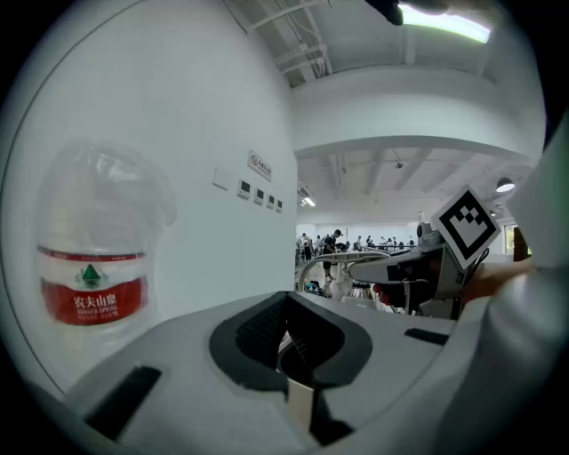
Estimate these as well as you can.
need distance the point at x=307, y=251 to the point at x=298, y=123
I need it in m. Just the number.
4.48

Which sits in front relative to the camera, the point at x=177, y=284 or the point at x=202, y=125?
point at x=177, y=284

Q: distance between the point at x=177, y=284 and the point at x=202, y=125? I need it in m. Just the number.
0.66

